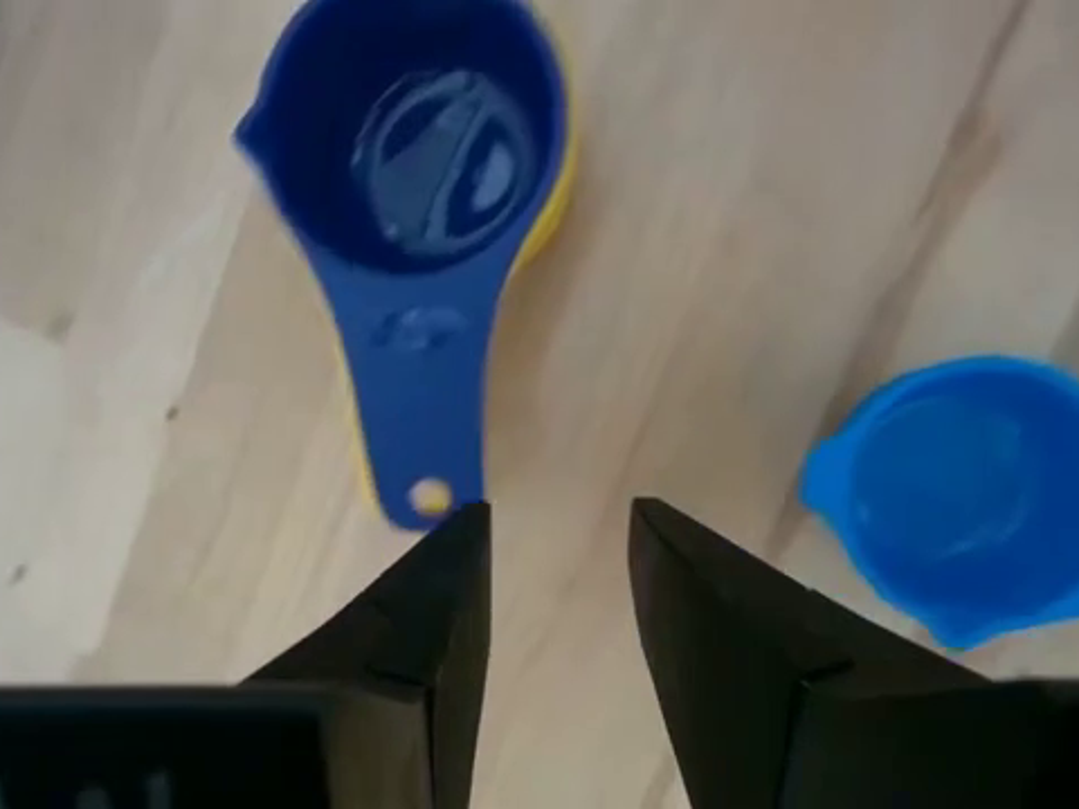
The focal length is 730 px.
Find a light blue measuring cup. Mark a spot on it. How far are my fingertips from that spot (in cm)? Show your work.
Where the fingertips would meet: pixel (570, 539), depth ≈ 11.0 cm
Light blue measuring cup: pixel (1014, 497), depth ≈ 18.9 cm
Ahead = object depth − fingertip depth = 18.9 − 11.0 = 7.9 cm
Right of the fingertips ≈ 12.4 cm
Down from the fingertips ≈ 0.4 cm
Straight-line distance = √(ahead² + right² + down²) = √(7.9² + 12.4² + 0.4²) = 14.7 cm
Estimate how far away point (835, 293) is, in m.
0.20
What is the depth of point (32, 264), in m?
0.24
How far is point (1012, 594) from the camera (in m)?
0.17
